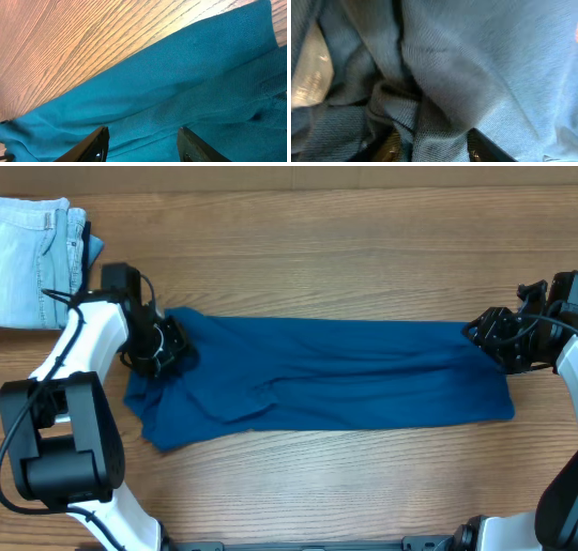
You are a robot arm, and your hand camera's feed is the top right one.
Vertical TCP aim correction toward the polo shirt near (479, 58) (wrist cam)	Up
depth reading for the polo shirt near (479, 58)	4.1 in
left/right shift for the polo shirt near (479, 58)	Right 1.3 in
